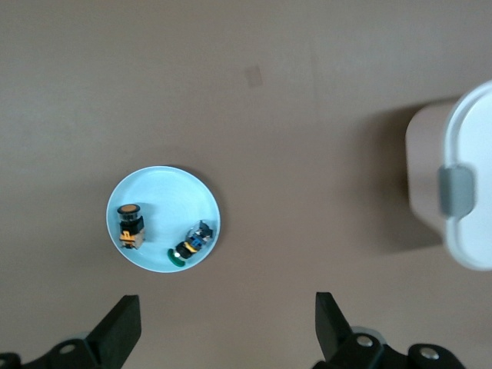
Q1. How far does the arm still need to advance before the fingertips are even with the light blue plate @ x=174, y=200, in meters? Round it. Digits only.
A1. 0.34

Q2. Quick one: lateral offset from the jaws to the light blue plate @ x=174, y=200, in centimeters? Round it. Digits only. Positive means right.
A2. -11

